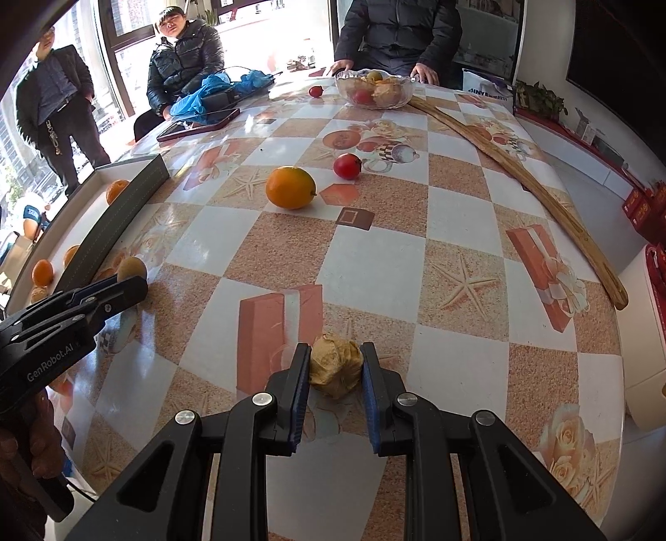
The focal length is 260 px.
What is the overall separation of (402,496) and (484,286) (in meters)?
0.133

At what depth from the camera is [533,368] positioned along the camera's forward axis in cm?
11.5

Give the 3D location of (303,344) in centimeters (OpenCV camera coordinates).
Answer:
(-1.5, 2.7, 11.3)

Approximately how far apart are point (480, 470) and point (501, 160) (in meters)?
0.292

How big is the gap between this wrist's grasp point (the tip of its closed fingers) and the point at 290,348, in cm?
2.6

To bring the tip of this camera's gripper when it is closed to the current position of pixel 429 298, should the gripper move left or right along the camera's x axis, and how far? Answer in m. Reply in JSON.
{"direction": "right", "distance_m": 0.054}

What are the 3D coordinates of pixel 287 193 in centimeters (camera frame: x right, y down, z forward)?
(-3.4, -6.4, 17.1)

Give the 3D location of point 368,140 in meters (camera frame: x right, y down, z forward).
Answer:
(0.036, -0.159, 0.250)

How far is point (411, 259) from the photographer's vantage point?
0.161m

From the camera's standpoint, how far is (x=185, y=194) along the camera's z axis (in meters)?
0.217

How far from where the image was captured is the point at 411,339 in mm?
133

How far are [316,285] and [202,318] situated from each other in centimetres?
7.5

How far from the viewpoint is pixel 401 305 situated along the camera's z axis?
5.68 inches

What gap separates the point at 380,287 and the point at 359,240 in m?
0.039

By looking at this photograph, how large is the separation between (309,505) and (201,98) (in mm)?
591

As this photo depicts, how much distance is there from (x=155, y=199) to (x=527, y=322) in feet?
1.172

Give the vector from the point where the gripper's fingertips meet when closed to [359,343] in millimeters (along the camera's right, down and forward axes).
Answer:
(12, -5, 4)

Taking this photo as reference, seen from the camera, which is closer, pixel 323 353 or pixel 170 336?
pixel 323 353

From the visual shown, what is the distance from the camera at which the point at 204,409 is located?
115 millimetres

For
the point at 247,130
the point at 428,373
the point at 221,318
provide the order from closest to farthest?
the point at 428,373
the point at 221,318
the point at 247,130

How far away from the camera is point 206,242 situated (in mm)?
179

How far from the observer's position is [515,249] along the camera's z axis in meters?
0.162

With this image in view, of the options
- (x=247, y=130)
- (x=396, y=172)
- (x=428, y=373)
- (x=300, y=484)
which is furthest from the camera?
(x=247, y=130)

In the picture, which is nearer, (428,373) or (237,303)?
(428,373)

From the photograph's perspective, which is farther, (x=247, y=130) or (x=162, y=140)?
(x=162, y=140)

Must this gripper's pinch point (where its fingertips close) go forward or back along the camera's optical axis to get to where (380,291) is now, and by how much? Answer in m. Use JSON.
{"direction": "forward", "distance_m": 0.020}

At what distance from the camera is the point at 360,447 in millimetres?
104
